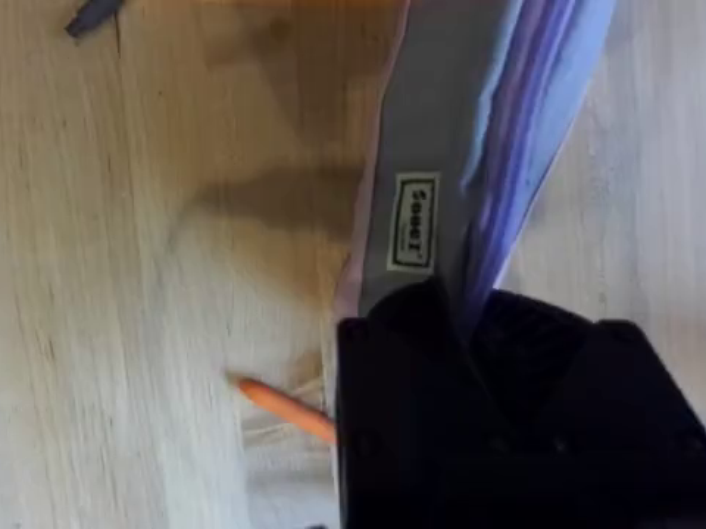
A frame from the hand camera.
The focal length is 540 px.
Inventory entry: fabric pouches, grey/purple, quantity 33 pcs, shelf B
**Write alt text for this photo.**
A black gripper holds a grey and purple fabric item with a small label above a pale wooden surface.

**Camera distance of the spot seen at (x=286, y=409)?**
about 27.3 cm

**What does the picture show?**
A black gripper is holding a grey and purple fabric item over a light wooden surface, with a thin orange object lying nearby.

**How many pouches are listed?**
The entry lists 33 pieces.

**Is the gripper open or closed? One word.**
Closed

